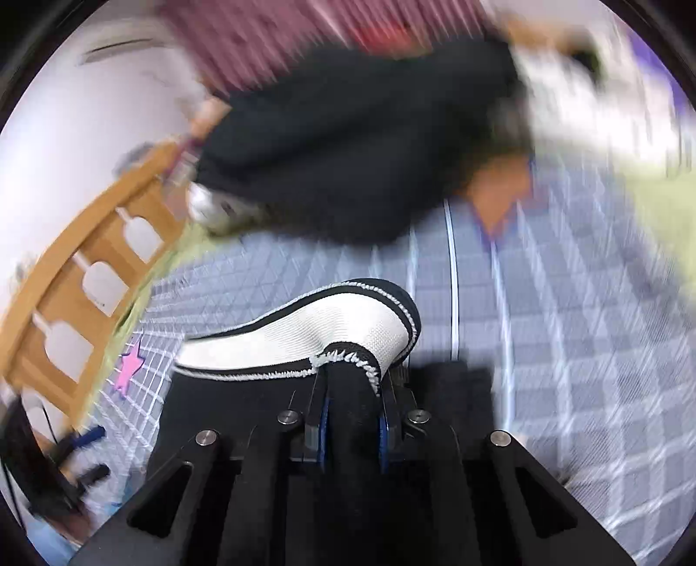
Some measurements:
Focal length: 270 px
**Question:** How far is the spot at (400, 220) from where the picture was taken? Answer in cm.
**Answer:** 27.8

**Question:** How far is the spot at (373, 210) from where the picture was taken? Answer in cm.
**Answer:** 27.5

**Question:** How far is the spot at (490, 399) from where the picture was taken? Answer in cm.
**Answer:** 15.9

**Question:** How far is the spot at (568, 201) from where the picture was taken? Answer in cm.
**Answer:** 20.6

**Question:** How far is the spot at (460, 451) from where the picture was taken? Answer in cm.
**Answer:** 6.3

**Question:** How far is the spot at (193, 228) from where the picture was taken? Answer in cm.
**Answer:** 88.6

